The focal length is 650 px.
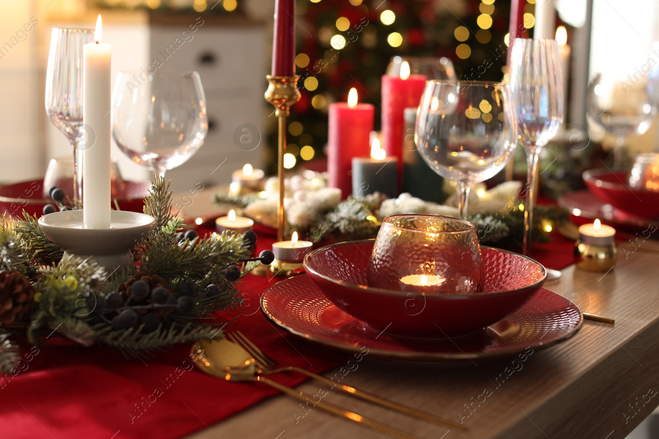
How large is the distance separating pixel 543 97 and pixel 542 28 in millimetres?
339

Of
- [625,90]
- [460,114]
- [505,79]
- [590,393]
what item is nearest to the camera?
[590,393]

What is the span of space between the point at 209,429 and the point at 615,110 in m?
1.23

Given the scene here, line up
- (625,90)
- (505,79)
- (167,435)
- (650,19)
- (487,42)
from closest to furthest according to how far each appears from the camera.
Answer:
(167,435)
(505,79)
(625,90)
(650,19)
(487,42)

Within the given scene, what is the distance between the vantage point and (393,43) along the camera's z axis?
124 inches

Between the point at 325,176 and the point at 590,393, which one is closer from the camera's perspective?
the point at 590,393

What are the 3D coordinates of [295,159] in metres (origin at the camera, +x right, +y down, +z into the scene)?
(-0.17, -0.30, 3.19)

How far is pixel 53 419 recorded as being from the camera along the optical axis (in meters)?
0.45

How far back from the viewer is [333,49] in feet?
10.2

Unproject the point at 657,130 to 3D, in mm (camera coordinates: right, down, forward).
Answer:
(1380, -376, 2727)

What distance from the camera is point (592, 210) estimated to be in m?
1.13

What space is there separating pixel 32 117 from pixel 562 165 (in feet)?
7.90

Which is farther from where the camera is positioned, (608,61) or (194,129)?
(608,61)

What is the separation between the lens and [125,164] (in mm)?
2824

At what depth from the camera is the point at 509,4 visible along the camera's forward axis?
11.0 feet

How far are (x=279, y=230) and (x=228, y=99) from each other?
222 cm

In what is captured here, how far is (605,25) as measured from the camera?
2959 mm

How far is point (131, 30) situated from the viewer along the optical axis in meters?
2.61

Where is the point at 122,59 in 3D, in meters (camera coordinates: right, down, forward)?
(-0.86, -0.66, 2.67)

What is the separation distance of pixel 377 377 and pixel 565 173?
965 millimetres

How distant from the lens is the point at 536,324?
58 cm

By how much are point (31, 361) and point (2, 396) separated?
0.06 metres

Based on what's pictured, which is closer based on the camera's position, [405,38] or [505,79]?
[505,79]
